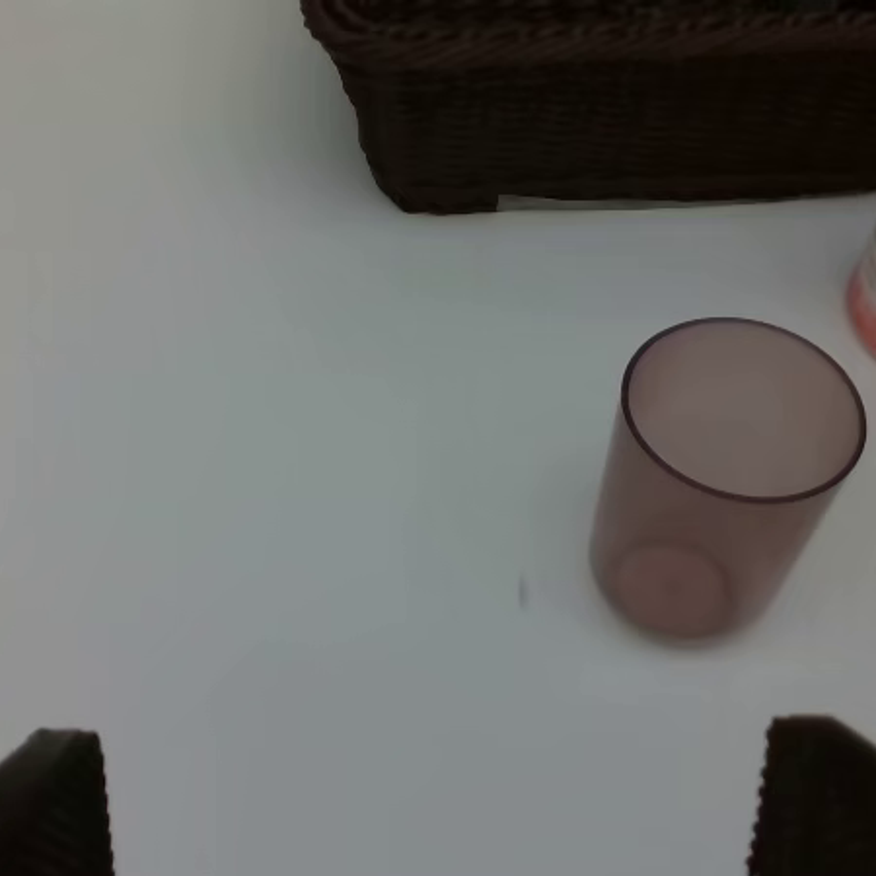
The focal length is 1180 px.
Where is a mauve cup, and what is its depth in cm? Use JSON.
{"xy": [736, 442], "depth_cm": 37.7}
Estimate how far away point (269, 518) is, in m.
0.43
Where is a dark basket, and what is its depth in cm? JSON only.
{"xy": [487, 98], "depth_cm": 46.6}
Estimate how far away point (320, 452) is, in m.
0.45
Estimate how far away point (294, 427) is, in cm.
45.7
